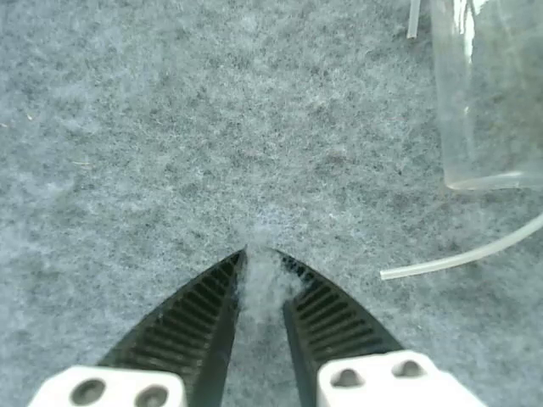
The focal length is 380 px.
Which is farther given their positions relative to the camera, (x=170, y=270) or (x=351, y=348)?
(x=170, y=270)

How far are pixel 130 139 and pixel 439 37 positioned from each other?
0.380 feet

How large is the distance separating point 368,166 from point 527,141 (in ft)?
0.180

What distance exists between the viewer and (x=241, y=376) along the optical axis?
0.131m

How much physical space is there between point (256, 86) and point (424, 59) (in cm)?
6.0

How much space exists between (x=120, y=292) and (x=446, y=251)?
0.114 metres

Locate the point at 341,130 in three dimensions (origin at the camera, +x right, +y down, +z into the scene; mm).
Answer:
(25, -26, 135)

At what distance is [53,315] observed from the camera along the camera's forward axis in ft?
0.441

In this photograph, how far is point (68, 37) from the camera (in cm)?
14.1

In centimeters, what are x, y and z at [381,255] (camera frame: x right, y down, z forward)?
(3.8, 1.8, 13.2)

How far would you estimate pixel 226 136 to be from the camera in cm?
13.6

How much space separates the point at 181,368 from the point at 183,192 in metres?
0.067

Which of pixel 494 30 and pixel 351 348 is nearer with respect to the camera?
pixel 351 348

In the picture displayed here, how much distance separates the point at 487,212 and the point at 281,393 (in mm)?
93

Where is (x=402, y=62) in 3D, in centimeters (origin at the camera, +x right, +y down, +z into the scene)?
(4.6, -5.0, 13.6)

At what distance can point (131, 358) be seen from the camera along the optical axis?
8.4 cm

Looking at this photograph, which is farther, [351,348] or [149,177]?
[149,177]

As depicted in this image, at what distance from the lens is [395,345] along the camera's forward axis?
88mm

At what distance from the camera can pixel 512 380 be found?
0.419 ft

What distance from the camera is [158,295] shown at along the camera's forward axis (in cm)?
13.4

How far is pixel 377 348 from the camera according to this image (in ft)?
0.286
